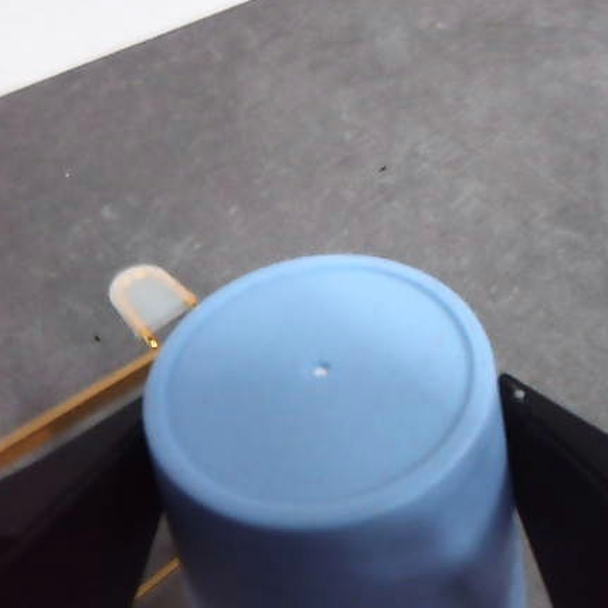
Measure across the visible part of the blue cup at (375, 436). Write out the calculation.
True size ≈ 5.1 cm
Opposite edges: (156, 468), (500, 419)
Size in pixels = √((500 − 156)² + (468 − 419)²) = 347 px
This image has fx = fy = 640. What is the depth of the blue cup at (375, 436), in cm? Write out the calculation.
Distance = focal length × true size / size in pixels = 640 × 5.1 / 347 = 9.4 cm
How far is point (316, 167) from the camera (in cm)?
47.1
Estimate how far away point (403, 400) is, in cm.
9.5
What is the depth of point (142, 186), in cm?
46.0
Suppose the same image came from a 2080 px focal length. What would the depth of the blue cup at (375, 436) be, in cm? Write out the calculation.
Distance = focal length × true size / size in pixels = 2080 × 5.1 / 347 = 30.6 cm
